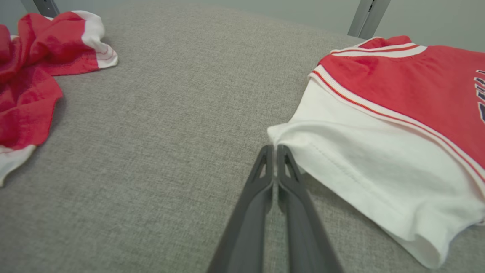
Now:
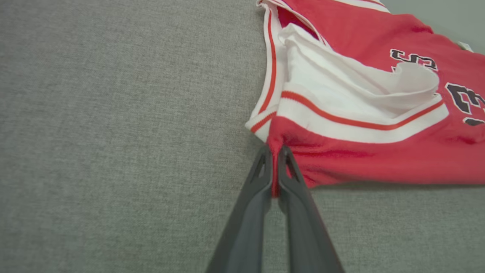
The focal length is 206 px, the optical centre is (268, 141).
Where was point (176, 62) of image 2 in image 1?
hidden
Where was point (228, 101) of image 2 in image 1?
[363, 259]
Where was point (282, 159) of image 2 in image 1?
on the gripper
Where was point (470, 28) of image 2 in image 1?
out of view
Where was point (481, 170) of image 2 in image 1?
out of view
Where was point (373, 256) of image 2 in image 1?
out of view
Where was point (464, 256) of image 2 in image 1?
out of view
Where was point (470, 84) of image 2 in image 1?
out of view
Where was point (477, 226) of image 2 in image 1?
out of view
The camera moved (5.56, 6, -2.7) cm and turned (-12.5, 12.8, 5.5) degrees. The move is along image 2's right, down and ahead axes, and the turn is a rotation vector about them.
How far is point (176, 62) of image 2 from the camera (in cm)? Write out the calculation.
Same point in image 1: hidden, so can't triangulate
Estimated depth ≈ 15.0 cm
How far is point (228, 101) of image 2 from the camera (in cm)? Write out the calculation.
Same point in image 1: (363, 259)
Lens distortion: small
With the camera's turn undone = (363, 259) rotated by (12.5, -12.8, -5.5) degrees = (313, 193)
Shift in y = 193 − 101 = 92 px
Pixels from centre = 193 − 141 = 52 px
Depth = (focal length × move down − pixels from centre × move ahead) / shift = (206 × 6 − 52 × (-2.7)) / 92 = (1236 − (-140.4)) / 92 = 1376.4 / 92 = 15.0 cm
